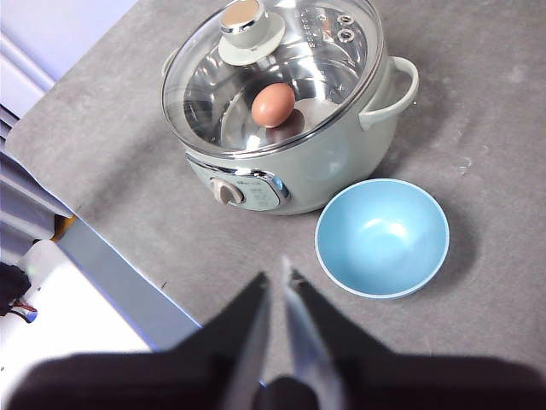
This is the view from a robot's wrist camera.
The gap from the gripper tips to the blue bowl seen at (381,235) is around 28.8 cm.
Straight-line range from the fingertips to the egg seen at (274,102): 33.4 cm.
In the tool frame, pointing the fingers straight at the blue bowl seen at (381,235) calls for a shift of 10.7 cm right and 10.3 cm down.
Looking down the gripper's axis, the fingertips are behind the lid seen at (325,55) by 37.5 cm.
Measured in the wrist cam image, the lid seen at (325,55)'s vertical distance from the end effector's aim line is 7.1 cm up.
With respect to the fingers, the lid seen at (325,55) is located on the right.
